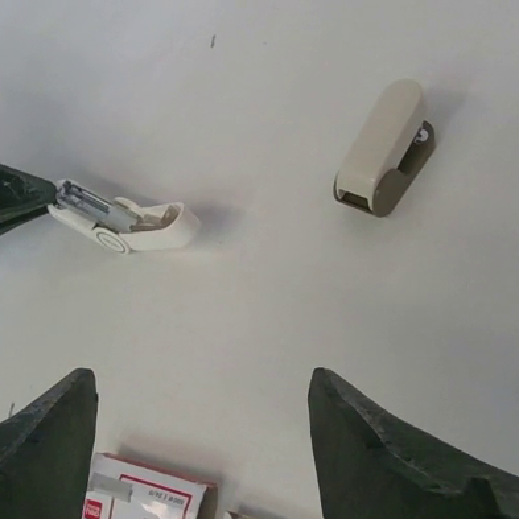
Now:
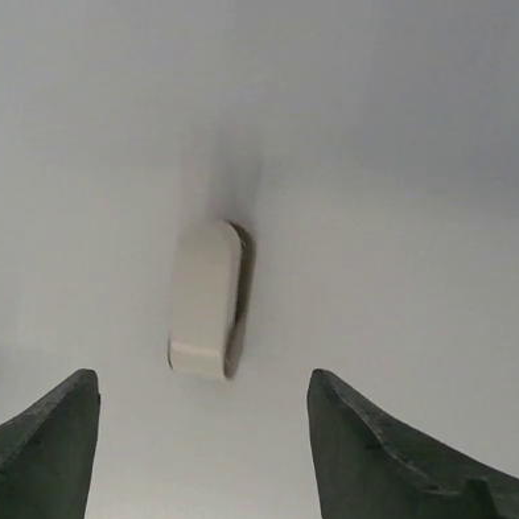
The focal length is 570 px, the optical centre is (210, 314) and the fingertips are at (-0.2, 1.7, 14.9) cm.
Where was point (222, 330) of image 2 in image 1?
[381, 164]
